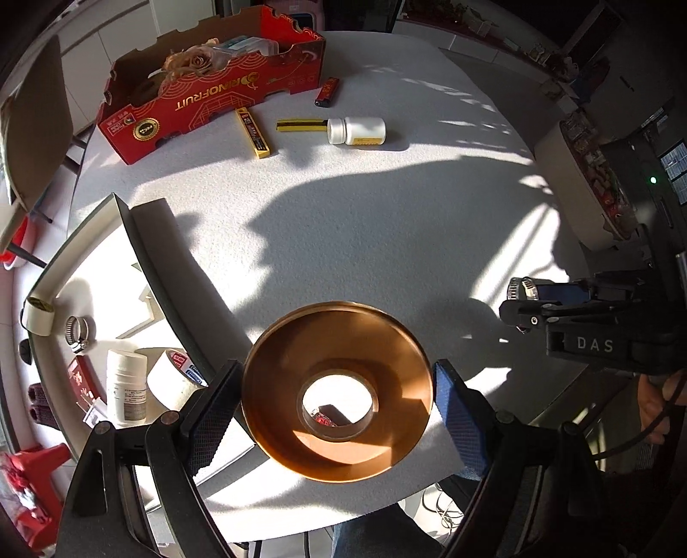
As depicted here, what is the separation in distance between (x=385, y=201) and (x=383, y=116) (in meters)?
0.15

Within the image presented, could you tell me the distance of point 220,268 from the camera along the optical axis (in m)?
0.23

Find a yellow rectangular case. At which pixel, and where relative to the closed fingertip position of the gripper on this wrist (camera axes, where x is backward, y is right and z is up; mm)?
[254, 133], offset (-130, -97, 223)

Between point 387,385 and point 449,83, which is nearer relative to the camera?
point 387,385

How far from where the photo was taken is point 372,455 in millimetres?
105

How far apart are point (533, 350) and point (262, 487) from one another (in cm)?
34.2

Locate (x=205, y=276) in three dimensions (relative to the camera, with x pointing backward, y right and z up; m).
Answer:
(-0.228, -0.125, 0.016)

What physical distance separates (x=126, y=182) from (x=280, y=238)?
23.5cm

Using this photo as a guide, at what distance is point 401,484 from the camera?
20.8 cm

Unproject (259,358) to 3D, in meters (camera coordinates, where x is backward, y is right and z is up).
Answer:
(-0.108, -0.033, -0.028)

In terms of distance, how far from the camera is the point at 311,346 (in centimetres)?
11.2

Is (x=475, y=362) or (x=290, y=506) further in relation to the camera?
(x=475, y=362)

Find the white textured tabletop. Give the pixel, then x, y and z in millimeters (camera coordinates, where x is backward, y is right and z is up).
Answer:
(365,206), at (-265, 30, 90)

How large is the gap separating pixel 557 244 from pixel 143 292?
545 millimetres

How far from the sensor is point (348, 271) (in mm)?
248

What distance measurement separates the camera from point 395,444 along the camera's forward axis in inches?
4.09

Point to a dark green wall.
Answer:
[152,274]

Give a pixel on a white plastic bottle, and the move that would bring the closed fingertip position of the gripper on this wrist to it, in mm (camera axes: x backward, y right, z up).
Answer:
(128, 389), offset (-27, -174, -46)

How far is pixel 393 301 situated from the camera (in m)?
0.25

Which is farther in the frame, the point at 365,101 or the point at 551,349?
the point at 365,101

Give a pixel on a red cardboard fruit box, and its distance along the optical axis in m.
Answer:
(206,101), 0.232 m

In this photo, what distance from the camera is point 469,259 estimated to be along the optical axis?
10.64 inches
